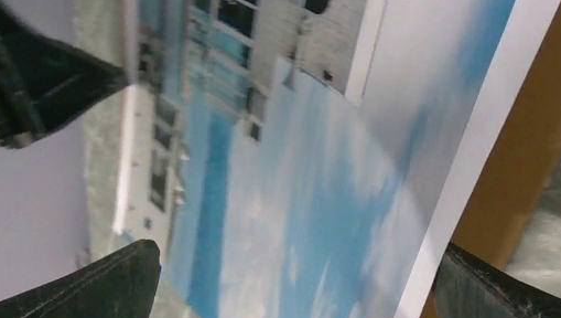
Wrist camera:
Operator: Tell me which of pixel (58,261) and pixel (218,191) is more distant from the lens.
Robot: pixel (58,261)
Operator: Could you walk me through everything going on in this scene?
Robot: A tilted, blurry close-up shows a large panel or sheet with a blue and white, cloud-like pattern, with a pale edge and a brown strip beside it. Dark gripper parts poke in at the two bottom corners, and another black object sits at the upper left. Behind them is a mottled grey surface with a plain lavender-grey area at the far left.
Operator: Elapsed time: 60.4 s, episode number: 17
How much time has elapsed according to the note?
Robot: 60.4 s
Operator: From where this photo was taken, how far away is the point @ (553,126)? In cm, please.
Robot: 14.9
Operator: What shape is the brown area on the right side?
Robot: A long, slanted strip
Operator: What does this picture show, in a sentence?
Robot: It shows a blurry, slanted view of a blue and white patterned surface seen between dark gripper tips, with a black object at the upper left.
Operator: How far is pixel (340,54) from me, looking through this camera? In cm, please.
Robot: 21.1
